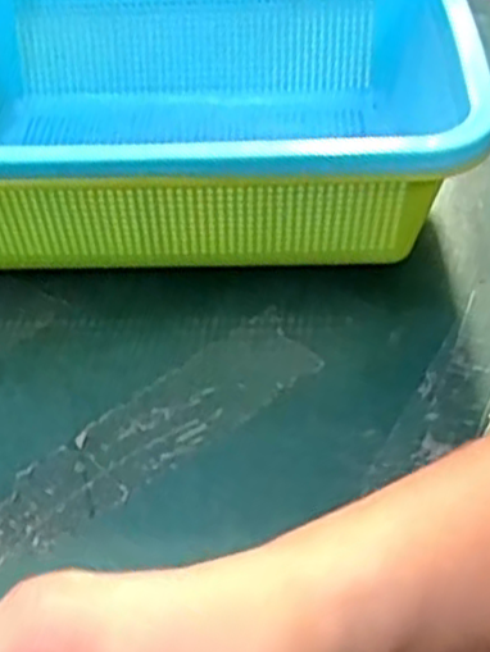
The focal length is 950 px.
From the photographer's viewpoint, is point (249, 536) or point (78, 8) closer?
point (249, 536)

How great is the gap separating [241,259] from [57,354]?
0.318ft

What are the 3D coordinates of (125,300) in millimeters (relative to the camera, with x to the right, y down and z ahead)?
(-57, -12, 447)

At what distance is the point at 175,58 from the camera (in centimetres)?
53.6

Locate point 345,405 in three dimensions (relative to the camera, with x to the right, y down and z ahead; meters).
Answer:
(0.042, 0.033, 0.395)

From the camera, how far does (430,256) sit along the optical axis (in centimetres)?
47.2

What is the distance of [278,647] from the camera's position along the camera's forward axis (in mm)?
220

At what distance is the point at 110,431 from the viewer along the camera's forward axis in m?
0.384

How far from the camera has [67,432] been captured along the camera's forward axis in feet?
1.260

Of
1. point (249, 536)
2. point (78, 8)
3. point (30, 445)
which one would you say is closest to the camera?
point (249, 536)

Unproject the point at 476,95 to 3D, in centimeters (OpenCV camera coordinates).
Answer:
(9.4, -9.3, 40.4)

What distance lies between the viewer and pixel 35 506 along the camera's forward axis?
355 millimetres

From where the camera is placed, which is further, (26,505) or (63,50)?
(63,50)

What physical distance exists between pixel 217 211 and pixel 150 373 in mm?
76

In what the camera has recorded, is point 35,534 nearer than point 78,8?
Yes

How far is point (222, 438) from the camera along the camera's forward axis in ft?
1.252

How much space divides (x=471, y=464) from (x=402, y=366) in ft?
0.417

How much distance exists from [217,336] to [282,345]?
30mm

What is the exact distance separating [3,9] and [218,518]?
12.40 inches

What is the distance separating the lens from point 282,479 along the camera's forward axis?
14.27 inches

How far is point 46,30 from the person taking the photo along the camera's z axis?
0.528 meters

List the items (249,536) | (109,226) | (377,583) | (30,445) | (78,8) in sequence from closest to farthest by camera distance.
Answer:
(377,583)
(249,536)
(30,445)
(109,226)
(78,8)

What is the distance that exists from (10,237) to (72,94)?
0.137 metres
